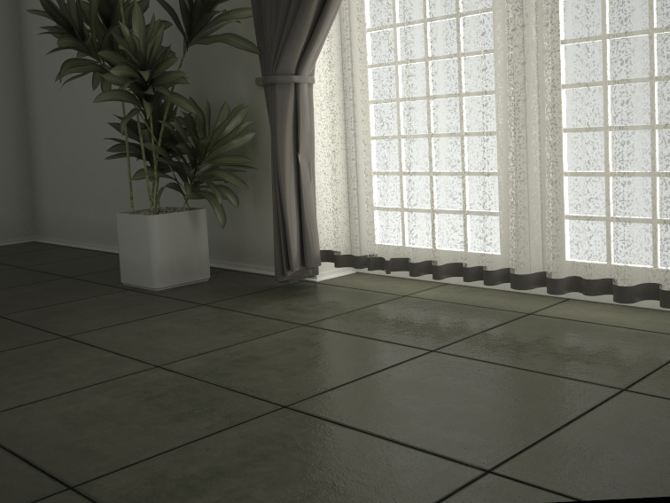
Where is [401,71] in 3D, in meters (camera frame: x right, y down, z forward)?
(0.27, -0.74, 3.16)

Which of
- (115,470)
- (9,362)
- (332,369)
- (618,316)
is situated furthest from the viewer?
(618,316)

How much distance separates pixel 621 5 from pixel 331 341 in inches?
56.0

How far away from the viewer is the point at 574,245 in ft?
8.95

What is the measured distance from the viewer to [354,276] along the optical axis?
3.78 meters

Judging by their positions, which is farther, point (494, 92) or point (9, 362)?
point (494, 92)

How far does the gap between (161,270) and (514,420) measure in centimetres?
219

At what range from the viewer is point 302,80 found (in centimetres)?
328

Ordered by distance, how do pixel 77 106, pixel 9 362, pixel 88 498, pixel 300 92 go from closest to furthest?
1. pixel 88 498
2. pixel 9 362
3. pixel 300 92
4. pixel 77 106

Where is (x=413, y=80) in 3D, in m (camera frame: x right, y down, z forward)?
(0.31, -0.67, 3.04)

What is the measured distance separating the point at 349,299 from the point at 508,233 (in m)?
0.73

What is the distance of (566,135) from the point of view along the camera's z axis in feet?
8.66

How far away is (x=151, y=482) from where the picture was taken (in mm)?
1640

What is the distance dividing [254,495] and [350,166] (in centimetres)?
203

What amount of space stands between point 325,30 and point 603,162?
1267 mm

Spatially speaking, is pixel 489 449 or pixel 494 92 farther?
pixel 494 92

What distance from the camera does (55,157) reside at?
17.9ft

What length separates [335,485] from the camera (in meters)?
1.58

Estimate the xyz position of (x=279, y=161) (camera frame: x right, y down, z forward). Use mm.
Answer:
(-234, -378, 3288)

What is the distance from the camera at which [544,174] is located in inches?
110

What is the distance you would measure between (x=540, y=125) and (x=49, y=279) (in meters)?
2.68

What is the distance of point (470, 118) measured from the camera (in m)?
2.91

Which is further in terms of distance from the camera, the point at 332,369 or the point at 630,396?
the point at 332,369
